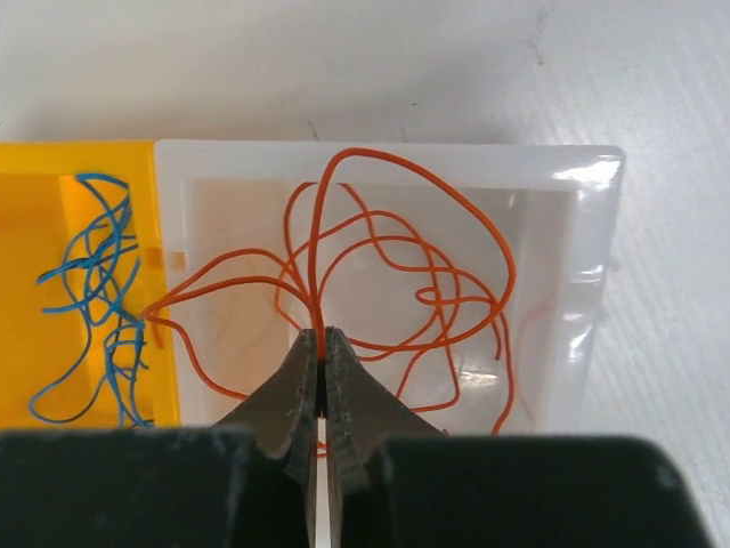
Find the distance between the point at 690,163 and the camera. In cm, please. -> About 18.1 cm
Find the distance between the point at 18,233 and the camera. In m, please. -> About 0.216 m
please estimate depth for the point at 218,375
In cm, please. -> About 17.6 cm
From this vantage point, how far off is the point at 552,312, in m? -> About 0.127 m
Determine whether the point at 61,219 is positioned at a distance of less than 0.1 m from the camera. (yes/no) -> No
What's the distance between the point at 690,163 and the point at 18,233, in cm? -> About 27.8 cm
